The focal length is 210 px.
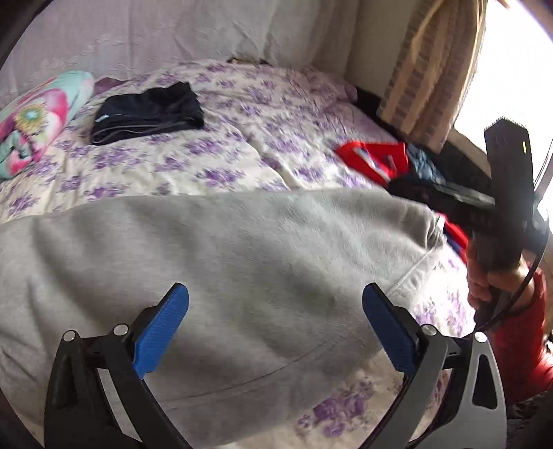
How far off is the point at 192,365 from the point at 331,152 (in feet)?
1.529

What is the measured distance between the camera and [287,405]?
0.327 ft

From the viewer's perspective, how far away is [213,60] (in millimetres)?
509

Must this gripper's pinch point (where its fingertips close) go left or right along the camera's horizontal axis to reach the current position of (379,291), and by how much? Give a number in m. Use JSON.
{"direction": "right", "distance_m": 0.053}

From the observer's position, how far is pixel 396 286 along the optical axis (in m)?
0.203

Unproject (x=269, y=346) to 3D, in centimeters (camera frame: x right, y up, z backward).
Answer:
(-0.4, -8.4, -13.1)

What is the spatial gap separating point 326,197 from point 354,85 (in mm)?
869

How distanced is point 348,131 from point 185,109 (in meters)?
0.496

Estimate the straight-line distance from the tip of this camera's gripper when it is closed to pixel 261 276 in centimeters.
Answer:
3.9

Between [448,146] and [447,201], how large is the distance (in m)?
0.819

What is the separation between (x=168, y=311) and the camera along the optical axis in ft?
0.270

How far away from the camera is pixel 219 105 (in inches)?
18.79

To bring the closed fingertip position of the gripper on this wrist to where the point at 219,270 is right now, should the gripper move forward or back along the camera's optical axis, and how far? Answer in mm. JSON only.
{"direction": "forward", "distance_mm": 28}

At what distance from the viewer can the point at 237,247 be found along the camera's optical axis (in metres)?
0.175

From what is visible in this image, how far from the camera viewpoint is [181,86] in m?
0.375

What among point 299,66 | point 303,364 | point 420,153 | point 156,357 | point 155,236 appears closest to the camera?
point 156,357

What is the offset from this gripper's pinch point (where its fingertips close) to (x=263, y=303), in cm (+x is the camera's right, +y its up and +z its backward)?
(-0.8, -2.3, -2.3)

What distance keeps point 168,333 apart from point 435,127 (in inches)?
35.57

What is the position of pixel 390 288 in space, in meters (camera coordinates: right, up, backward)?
(0.125, -0.067, -0.199)

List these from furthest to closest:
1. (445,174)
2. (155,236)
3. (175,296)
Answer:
(445,174) > (155,236) > (175,296)

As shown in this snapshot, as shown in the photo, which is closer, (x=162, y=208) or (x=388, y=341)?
(x=388, y=341)

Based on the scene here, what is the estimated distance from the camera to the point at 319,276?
184mm

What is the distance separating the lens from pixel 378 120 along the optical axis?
667 millimetres

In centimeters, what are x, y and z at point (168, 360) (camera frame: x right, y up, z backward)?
(-6.7, -8.5, -10.3)

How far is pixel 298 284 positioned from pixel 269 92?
0.633 m

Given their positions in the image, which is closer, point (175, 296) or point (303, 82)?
point (175, 296)

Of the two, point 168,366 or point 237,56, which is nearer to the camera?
point 168,366
